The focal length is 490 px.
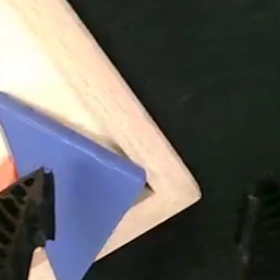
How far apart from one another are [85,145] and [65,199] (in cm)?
2.0

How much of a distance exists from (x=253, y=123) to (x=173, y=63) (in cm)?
3.3

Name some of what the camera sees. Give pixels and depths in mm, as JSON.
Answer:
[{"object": "dark blue triangle", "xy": [75, 182], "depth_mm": 149}]

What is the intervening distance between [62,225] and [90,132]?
1.23 inches

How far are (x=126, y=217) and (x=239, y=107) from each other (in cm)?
5.0

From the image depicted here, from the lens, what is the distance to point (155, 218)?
16.3 centimetres

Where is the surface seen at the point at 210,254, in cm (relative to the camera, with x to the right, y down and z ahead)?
(2.4, 4.0, 17.7)

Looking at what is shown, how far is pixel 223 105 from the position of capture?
6.13 inches

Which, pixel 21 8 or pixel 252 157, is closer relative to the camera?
pixel 21 8

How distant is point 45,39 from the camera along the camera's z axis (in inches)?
5.21

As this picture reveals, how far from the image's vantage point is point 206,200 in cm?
16.8

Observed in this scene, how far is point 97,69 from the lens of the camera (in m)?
0.138

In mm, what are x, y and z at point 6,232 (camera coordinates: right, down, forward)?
(-28, 19, 102)

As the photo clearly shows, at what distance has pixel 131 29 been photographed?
0.464 ft

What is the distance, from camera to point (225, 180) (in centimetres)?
16.5

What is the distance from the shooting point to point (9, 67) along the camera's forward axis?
13.7 centimetres

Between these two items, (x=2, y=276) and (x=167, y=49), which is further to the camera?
(x=167, y=49)

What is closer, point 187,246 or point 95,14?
point 95,14
